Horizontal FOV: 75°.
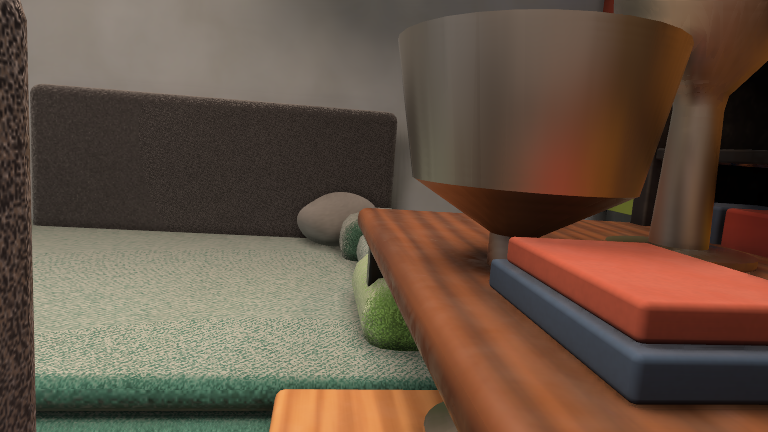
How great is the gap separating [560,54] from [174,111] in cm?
175.7

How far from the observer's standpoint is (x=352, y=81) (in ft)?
6.892

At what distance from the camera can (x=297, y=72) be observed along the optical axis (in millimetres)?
2067

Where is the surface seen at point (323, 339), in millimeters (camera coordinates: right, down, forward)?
(-120, 244, 990)

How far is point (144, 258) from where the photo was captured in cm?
151.9

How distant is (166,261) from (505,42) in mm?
1333

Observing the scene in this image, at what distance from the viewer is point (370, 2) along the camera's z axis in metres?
2.065

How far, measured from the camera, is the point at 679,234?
719mm

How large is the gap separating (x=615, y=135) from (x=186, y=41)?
1.931 m

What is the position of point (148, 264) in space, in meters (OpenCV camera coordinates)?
(-0.684, 0.141, 1.454)

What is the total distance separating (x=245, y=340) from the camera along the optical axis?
95.8cm

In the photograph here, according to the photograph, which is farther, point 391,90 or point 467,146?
point 391,90

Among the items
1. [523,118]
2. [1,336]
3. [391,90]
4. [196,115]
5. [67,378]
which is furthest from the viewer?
[391,90]

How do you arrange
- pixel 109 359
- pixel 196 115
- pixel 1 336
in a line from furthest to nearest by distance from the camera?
pixel 196 115 → pixel 109 359 → pixel 1 336

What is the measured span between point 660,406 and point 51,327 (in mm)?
1041

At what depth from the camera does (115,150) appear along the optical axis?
1889mm

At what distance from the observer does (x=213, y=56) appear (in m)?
2.017

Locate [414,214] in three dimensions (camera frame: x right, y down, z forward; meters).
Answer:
(0.064, -0.003, 1.046)

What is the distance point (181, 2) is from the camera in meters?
1.974

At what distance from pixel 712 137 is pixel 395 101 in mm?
1539

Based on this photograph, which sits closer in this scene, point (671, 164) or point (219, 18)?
point (671, 164)

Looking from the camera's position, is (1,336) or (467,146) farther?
(467,146)

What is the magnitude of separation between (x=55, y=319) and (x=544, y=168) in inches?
38.98
